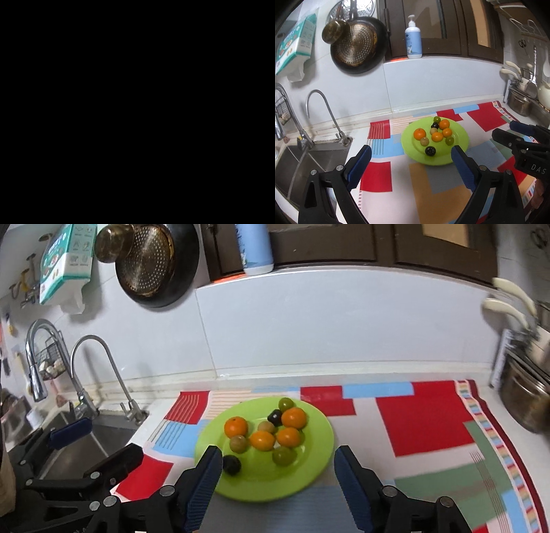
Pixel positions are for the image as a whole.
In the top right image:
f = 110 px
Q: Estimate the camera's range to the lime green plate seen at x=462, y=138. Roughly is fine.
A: Close to 31 cm.
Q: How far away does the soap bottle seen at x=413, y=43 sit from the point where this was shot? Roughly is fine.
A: 32 cm.
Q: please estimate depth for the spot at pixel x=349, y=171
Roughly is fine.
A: It's 6 cm away.
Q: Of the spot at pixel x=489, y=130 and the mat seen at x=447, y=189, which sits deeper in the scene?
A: The more distant is the spot at pixel x=489, y=130.
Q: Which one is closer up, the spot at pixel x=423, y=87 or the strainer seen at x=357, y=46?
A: The strainer seen at x=357, y=46, I think.
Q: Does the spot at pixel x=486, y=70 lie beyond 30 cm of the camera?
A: Yes.
